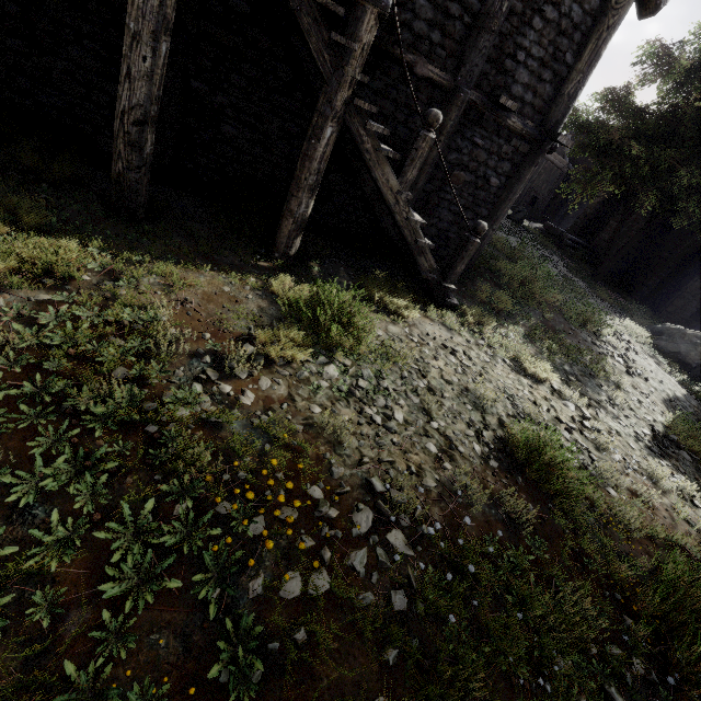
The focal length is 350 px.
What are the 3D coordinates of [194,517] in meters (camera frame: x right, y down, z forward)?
(-1.12, 1.20, 2.52)

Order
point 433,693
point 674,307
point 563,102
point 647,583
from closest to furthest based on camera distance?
point 433,693, point 647,583, point 563,102, point 674,307

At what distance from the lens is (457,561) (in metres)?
3.03

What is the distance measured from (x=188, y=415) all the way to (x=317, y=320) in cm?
230

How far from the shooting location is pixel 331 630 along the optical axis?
7.66ft

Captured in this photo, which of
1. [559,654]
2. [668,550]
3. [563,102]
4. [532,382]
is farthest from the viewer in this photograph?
[563,102]

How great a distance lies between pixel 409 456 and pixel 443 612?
1.47m

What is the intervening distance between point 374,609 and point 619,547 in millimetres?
3467

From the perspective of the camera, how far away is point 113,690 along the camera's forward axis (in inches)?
68.1

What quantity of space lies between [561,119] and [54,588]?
34.8 feet

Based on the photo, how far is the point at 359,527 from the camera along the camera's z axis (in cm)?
291

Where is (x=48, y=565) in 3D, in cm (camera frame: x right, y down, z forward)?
(-174, 124, 202)

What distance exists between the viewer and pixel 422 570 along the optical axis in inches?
115

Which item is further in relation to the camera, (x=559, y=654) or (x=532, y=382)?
(x=532, y=382)

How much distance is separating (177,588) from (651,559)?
4.79 meters

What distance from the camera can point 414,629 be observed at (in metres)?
2.55

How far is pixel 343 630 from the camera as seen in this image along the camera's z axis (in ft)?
7.76

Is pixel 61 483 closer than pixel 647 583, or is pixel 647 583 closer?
pixel 61 483

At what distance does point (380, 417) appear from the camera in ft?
13.5

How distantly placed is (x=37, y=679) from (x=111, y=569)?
49 cm

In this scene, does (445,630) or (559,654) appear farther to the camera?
(559,654)

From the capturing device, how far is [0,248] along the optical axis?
369 centimetres

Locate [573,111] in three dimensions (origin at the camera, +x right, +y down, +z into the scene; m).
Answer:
(10.03, -10.76, 15.77)
